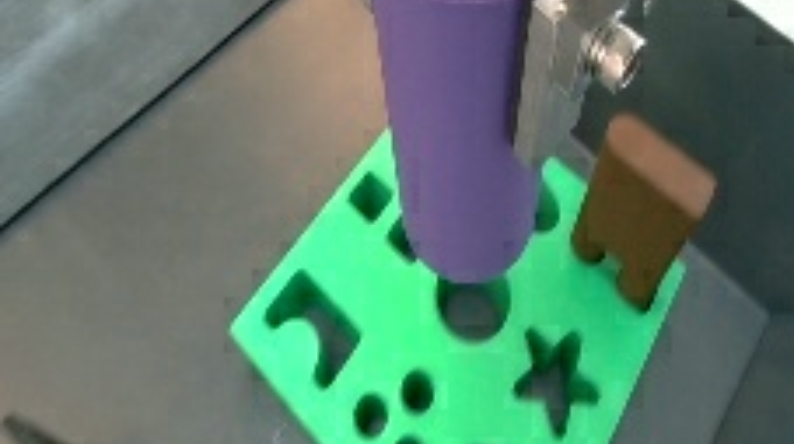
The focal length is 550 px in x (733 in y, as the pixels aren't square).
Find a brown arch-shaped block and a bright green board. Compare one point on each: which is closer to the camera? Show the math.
Brown arch-shaped block: at (641, 201), depth ≈ 31.8 cm
Bright green board: at (603, 375), depth ≈ 35.7 cm
Comparison: 31.8 < 35.7
Closer to the camera: brown arch-shaped block
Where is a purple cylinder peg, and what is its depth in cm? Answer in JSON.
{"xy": [456, 96], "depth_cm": 12.7}
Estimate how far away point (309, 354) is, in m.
0.361
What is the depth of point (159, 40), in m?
0.506
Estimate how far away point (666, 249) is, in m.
0.324
